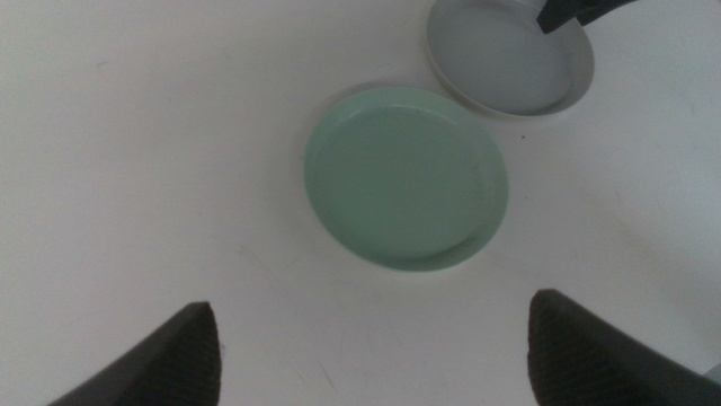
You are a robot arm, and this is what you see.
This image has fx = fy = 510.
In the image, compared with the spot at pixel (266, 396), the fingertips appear higher.
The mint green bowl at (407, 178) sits 13.8 inches from the gripper's fingertips.
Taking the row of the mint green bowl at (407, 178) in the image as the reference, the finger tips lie below it.
